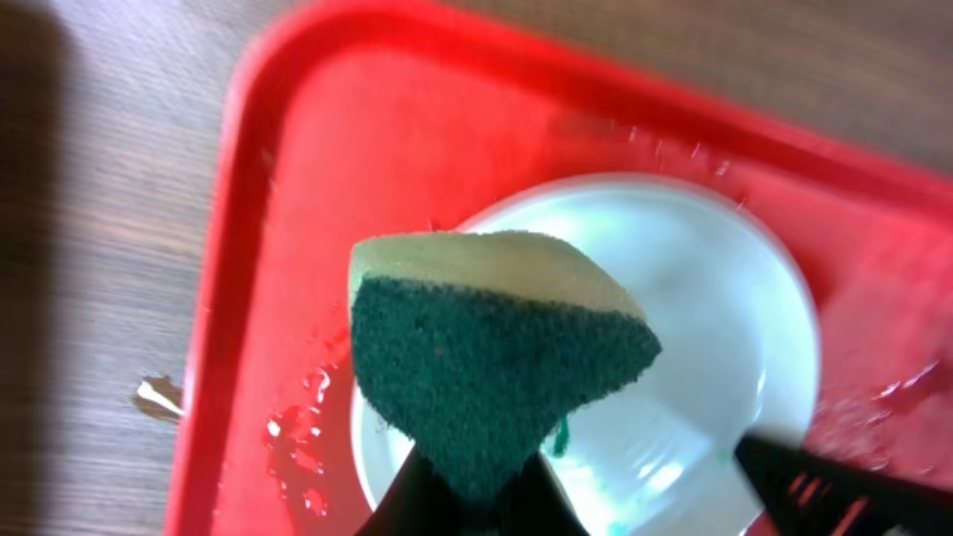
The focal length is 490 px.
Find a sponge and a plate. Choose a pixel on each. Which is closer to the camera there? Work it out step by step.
Sponge: pixel (501, 334), depth ≈ 6.6 cm
Plate: pixel (646, 469), depth ≈ 21.6 cm
Compare the depths: 6.6 < 21.6
Closer: sponge
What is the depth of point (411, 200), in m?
0.177
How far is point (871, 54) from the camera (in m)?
0.187
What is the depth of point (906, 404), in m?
0.231
